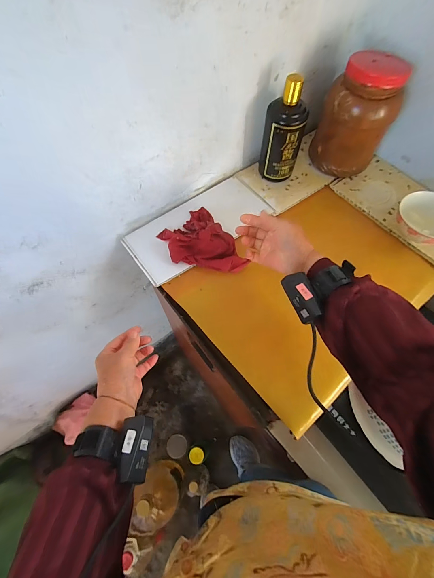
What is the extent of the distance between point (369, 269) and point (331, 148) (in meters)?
0.275

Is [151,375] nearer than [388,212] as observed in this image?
No

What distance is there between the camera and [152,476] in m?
1.115

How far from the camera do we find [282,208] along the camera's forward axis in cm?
59.5

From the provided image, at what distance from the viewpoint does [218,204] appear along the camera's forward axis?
0.617m

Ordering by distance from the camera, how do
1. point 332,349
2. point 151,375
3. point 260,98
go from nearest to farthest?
1. point 332,349
2. point 260,98
3. point 151,375

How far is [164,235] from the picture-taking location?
555 mm

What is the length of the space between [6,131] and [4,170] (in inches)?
1.97

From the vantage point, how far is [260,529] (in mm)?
255

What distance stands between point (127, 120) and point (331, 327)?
418mm

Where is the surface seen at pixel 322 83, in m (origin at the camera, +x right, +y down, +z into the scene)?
(0.239, -0.467, 0.611)

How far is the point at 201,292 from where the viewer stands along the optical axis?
51.6 centimetres

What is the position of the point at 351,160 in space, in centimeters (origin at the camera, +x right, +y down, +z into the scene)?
(29.3, -28.2, 58.9)

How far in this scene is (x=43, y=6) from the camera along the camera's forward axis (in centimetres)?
26.9

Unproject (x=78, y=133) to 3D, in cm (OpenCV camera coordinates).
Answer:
(-19.2, -21.6, 37.3)

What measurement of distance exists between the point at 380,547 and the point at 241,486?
1.204ft

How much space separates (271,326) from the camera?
487 millimetres

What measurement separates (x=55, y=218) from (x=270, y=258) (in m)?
0.364

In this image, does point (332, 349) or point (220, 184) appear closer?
point (332, 349)

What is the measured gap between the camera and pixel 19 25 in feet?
0.879

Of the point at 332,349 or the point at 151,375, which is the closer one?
the point at 332,349

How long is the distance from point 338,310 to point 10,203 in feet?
1.566

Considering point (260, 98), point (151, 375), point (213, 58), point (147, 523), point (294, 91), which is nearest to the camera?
point (213, 58)
